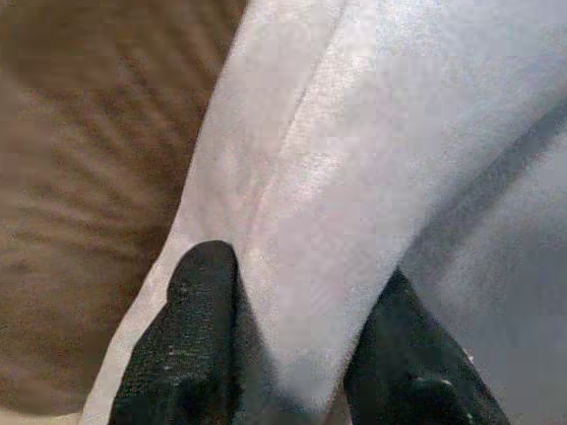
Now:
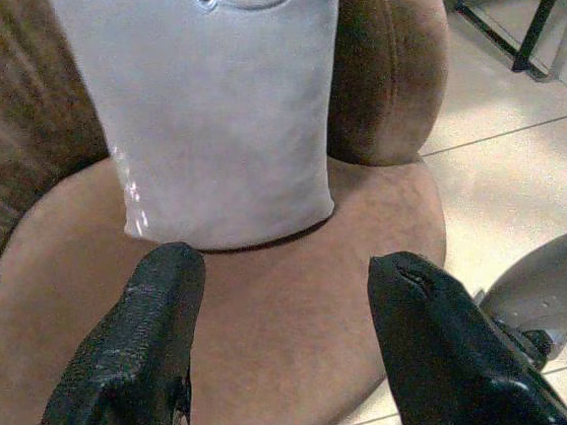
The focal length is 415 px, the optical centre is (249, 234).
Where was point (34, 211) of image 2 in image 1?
hidden
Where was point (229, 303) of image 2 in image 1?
hidden
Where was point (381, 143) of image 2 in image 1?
out of view
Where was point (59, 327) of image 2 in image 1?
hidden
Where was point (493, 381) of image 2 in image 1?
on the gripper
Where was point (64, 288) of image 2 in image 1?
hidden
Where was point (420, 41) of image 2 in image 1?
out of view
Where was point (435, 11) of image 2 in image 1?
out of view
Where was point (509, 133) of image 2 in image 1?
out of view
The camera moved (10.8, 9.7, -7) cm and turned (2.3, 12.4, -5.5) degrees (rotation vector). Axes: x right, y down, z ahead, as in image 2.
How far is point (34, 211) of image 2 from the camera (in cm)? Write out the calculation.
In image 1: hidden, so can't triangulate
Depth ~ 65.6 cm
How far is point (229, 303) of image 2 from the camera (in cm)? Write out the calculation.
In image 1: hidden, so can't triangulate
Depth ~ 50.6 cm
